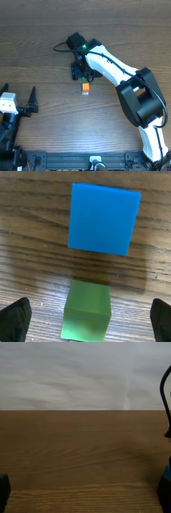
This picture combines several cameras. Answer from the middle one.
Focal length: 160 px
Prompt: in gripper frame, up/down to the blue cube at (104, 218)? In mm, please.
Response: 57mm up

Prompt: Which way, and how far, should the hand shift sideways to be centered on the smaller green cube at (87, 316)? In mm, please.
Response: 2mm to the left

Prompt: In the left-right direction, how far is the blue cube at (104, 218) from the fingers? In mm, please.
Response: 6mm to the right

